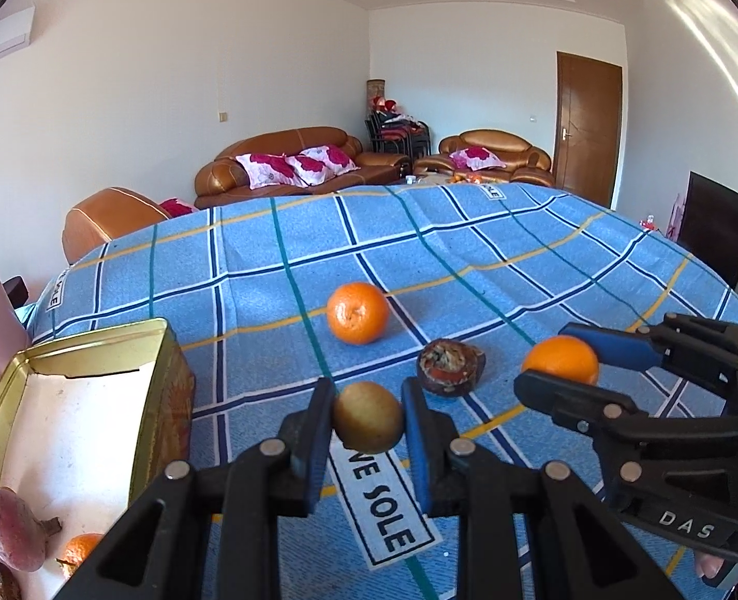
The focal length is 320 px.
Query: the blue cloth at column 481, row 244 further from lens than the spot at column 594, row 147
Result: no
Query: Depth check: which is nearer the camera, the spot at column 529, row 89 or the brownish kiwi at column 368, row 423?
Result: the brownish kiwi at column 368, row 423
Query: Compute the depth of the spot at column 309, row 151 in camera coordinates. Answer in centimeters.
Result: 267.7 cm
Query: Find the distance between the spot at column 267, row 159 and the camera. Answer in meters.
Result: 2.204 m
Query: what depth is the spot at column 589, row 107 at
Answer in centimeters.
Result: 265.9 cm
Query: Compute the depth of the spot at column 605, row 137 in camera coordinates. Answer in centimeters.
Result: 275.6 cm
